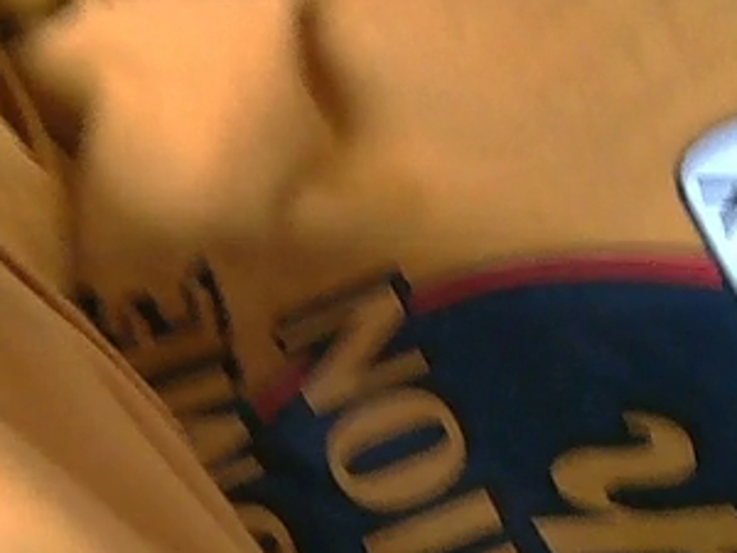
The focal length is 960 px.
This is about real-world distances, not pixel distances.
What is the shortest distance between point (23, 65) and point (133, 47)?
22 millimetres

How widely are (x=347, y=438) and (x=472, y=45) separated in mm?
66

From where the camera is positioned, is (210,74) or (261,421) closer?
(210,74)

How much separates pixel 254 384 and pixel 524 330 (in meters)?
0.05

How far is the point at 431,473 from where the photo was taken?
15.6cm

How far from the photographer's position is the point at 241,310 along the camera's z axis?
0.16 metres

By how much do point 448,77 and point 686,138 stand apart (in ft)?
0.13

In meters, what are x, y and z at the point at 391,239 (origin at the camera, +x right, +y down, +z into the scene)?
(0.004, -0.006, 0.160)

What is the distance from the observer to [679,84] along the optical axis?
154 mm

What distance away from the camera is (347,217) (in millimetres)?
157

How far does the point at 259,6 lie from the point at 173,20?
15 millimetres

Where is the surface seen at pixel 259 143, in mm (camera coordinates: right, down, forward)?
(-17, -20, 144)

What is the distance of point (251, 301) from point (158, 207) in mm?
22

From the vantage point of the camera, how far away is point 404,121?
0.15 metres

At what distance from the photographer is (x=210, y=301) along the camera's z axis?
15.4 cm

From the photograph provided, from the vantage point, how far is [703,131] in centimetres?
15.4

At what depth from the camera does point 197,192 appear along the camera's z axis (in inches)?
5.74

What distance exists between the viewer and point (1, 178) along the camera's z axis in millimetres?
129

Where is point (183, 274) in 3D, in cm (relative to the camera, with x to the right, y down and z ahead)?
(-2.9, 0.0, 15.0)
